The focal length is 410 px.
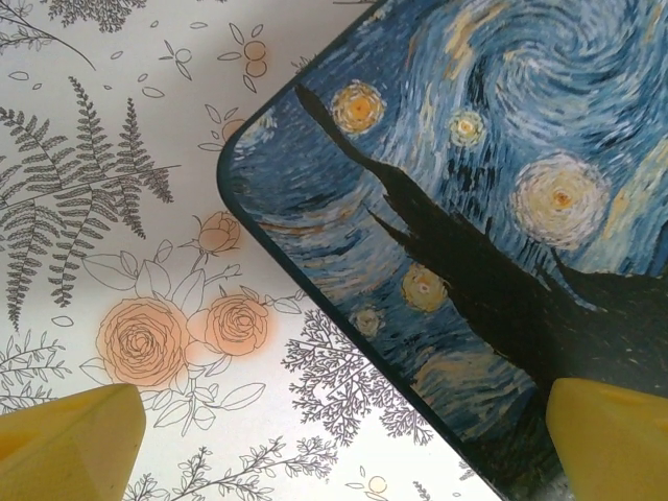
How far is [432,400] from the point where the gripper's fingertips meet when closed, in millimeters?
21

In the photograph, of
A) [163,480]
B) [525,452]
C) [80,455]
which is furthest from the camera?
[163,480]

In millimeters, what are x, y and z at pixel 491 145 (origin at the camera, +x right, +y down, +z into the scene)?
(39, -27, 103)

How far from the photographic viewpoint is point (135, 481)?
0.171 meters

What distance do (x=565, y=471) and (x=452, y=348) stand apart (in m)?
0.035

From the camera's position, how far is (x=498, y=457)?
9.3 cm

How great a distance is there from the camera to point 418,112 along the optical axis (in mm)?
105

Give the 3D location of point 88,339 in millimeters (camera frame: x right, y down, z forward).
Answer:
(-107, 38, 173)

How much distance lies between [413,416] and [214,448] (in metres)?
0.086

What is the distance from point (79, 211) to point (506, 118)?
172 millimetres

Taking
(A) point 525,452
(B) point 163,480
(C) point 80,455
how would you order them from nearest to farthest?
(C) point 80,455
(A) point 525,452
(B) point 163,480

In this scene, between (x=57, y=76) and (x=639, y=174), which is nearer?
(x=639, y=174)

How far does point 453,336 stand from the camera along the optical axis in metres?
0.099

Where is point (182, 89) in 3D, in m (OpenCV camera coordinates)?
(-0.068, -0.071, 0.177)

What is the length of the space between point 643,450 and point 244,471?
0.495 feet

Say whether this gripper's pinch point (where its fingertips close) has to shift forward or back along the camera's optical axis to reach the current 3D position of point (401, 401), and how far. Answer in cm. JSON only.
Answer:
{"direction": "forward", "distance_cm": 7.8}

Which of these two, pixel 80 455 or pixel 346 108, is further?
pixel 346 108

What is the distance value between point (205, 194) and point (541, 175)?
13.1 cm

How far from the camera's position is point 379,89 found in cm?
10.6

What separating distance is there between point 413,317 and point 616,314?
0.049 metres

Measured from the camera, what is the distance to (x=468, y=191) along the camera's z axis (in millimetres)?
103

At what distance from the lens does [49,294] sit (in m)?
0.174

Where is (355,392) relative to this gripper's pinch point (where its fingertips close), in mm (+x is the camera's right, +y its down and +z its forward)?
(6, 26, 78)

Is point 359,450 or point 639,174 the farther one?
point 359,450

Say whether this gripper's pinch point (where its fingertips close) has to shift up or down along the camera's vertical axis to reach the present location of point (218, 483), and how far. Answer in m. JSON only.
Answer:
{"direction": "down", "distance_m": 0.064}

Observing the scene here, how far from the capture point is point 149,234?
0.574 ft

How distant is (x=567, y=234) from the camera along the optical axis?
3.96 inches
